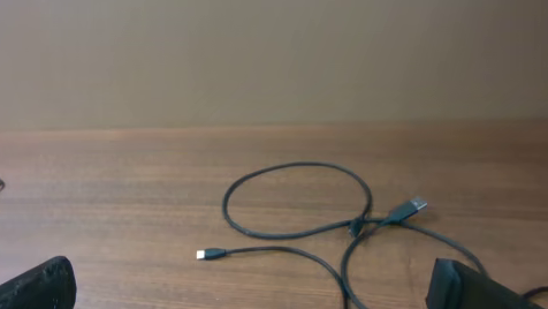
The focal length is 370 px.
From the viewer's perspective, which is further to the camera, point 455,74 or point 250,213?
point 455,74

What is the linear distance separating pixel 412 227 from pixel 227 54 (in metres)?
0.382

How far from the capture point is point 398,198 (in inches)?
17.00

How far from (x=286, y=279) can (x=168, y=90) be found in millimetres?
421

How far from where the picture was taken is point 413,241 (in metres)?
0.369

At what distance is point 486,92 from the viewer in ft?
1.908

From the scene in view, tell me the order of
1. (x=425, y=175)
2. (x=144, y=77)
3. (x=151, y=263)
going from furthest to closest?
(x=144, y=77) > (x=425, y=175) > (x=151, y=263)

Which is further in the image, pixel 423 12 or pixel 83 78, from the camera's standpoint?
pixel 83 78

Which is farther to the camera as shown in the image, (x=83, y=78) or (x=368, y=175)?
(x=83, y=78)

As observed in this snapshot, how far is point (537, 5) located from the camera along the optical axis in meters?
0.513

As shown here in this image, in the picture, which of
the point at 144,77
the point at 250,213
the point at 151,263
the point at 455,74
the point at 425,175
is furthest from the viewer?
the point at 144,77

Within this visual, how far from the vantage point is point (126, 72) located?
631 mm

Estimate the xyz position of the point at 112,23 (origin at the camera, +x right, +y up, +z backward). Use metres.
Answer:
(-0.266, 0.215, -0.592)

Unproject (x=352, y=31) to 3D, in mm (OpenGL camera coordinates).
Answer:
(118, 184, -558)

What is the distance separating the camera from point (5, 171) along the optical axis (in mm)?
568

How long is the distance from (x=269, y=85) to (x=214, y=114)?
0.113 m

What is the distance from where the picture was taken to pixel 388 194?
1.443ft

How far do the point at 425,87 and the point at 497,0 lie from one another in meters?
0.148

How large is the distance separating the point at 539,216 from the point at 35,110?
0.801m

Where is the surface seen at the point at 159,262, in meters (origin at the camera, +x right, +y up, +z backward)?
(-0.113, -0.105, -0.365)

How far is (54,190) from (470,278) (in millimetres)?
543

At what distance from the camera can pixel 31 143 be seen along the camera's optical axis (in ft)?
2.143

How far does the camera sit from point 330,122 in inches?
24.92
